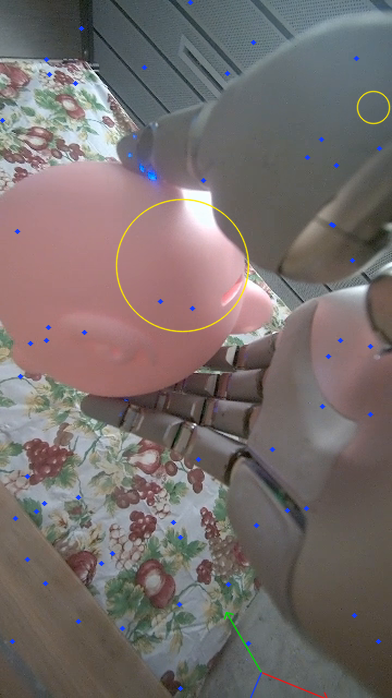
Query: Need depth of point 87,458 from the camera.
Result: Roughly 54.4 cm.
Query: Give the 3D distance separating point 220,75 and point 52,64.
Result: Roughly 82.6 cm.
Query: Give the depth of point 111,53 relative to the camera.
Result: Roughly 154.5 cm.
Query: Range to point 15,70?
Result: Roughly 74.8 cm.
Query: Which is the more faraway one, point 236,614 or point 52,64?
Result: Point 52,64.
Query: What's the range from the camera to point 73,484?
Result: Roughly 52.2 cm.
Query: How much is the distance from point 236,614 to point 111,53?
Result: Roughly 271.9 cm.
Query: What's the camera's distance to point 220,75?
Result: Roughly 124.0 cm.
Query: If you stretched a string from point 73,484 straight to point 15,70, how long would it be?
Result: Roughly 119.5 cm.
